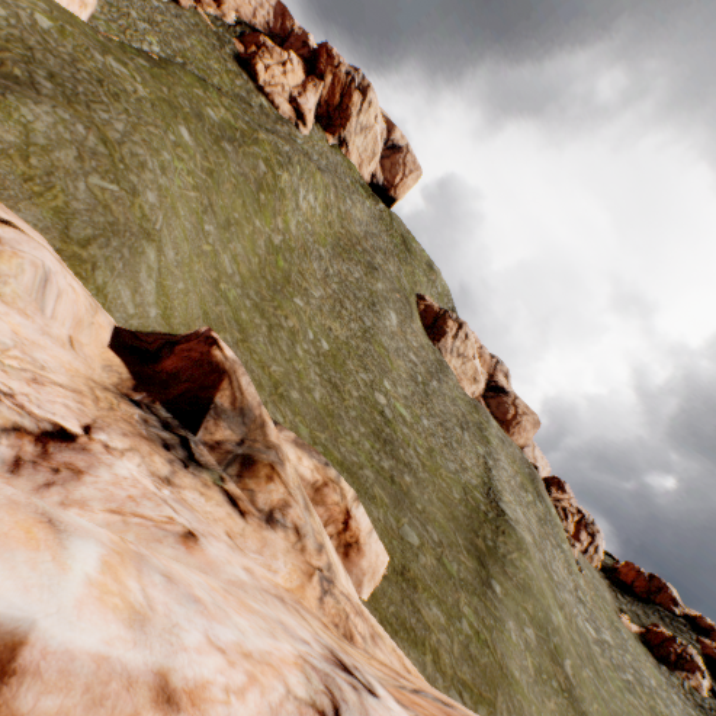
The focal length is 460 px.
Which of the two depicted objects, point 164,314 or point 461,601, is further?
point 461,601

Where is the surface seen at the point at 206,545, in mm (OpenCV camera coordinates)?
(-2254, 2803, 6637)

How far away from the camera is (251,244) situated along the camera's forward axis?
29.7m

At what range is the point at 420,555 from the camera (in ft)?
68.8

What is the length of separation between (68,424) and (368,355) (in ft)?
99.8

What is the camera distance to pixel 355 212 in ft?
212

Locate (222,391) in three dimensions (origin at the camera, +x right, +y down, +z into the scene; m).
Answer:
(-3.72, 0.96, 12.62)

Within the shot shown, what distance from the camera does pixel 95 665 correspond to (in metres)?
2.06

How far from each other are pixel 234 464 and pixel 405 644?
9.54 m

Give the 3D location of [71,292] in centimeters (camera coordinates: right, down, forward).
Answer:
(-689, -153, 1119)

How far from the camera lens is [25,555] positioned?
2.32 m

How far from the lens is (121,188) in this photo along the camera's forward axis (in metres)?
17.1

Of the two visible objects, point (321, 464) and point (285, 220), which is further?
point (285, 220)

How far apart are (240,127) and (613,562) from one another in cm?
7101

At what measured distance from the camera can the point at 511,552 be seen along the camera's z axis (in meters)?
28.9

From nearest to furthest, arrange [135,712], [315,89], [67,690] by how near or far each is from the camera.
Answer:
[67,690], [135,712], [315,89]

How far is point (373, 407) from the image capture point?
31676mm

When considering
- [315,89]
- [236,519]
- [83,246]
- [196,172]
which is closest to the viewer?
[236,519]

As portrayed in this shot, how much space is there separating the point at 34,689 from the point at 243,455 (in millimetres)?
9669

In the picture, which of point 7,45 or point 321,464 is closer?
point 321,464

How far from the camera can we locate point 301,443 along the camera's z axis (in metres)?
15.8

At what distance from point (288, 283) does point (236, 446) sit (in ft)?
73.7

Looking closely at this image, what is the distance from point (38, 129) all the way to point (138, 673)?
18.0 m
